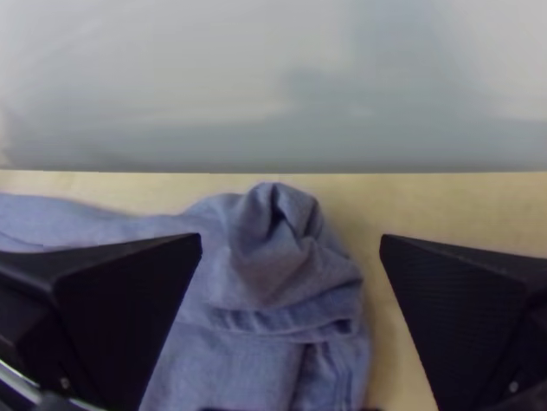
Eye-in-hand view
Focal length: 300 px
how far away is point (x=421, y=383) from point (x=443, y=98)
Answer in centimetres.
26.2
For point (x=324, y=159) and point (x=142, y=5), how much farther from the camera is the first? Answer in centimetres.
16.5
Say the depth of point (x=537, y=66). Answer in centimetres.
18.0
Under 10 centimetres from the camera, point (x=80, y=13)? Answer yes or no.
no
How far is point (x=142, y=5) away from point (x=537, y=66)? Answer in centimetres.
39.4
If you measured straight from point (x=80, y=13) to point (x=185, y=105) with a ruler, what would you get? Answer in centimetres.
17.3
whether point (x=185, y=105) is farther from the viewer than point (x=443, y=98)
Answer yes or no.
yes
